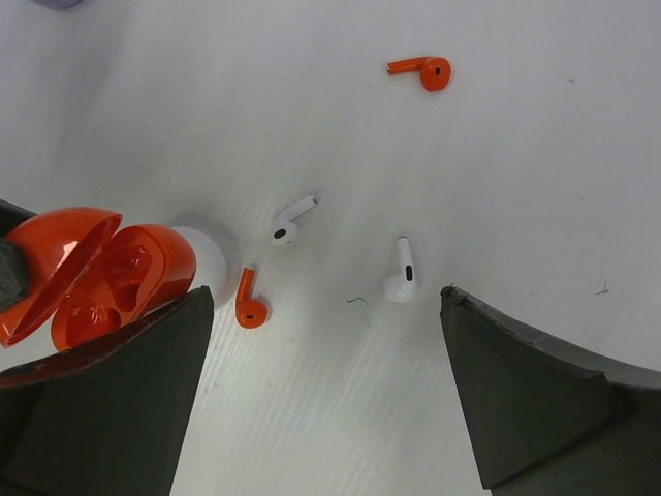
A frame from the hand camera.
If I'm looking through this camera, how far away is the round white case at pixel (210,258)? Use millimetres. 204 mm
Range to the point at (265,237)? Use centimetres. 21.8 cm
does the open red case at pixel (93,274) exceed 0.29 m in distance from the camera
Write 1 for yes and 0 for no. 0
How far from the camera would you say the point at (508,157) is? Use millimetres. 207 mm
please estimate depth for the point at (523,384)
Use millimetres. 87 mm
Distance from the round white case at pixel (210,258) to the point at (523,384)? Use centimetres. 15.7 cm
